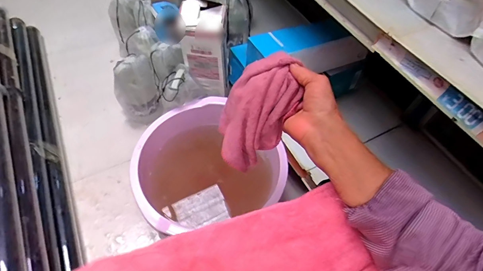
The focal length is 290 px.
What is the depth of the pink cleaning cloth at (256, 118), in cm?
42.7
